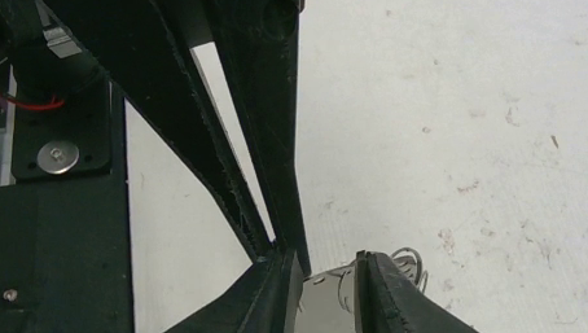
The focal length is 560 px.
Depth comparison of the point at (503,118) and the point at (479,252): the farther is the point at (503,118).
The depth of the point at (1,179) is 43.1 cm.
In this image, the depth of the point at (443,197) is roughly 42.8 cm.
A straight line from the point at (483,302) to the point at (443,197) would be 8.6 cm long.
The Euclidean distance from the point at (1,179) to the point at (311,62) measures 26.1 cm.
